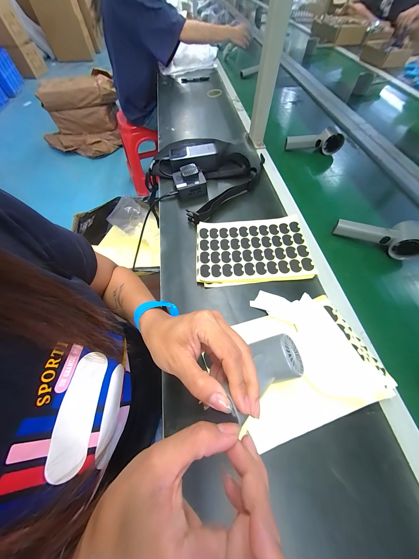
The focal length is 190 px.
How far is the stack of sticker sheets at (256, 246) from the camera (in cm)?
39.0
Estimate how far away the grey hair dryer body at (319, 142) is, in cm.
56.3
